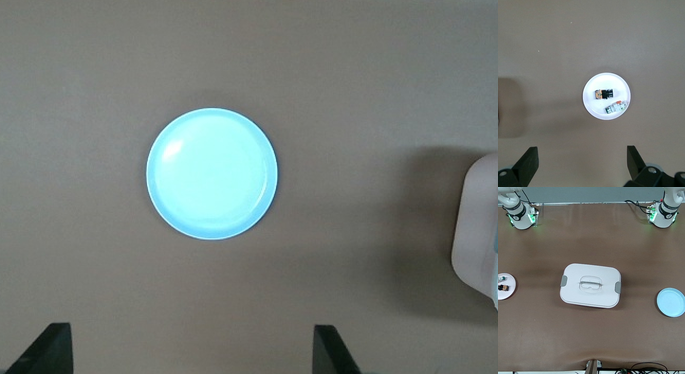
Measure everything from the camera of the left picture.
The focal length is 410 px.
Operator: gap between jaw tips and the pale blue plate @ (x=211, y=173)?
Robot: Approximately 440 mm.
